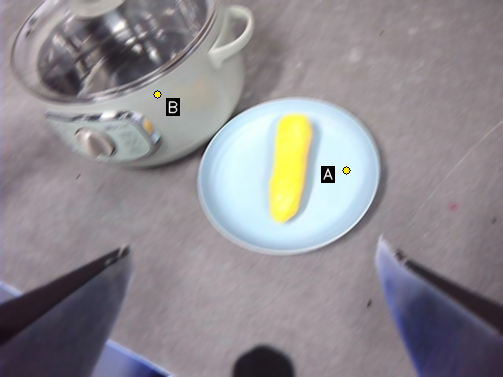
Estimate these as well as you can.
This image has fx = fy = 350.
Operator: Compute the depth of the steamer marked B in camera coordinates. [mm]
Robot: 348 millimeters
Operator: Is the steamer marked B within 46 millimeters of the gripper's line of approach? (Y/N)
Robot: N
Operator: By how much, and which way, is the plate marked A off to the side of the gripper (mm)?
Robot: Right by 100 millimeters
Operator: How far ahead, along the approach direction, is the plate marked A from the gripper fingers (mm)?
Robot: 261 millimeters
